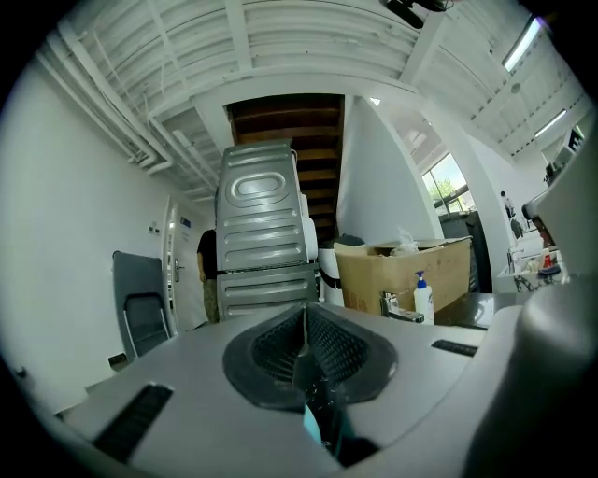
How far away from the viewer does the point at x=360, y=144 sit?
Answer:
Around 137.3 centimeters.
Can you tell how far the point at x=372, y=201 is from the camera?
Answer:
Around 137.7 centimeters.
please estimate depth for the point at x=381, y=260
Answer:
Around 46.1 centimeters.
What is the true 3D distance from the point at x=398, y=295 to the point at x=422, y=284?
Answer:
Around 9.1 centimeters.
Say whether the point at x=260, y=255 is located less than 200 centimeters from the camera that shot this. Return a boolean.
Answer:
True
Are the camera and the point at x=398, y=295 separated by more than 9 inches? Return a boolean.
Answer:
True
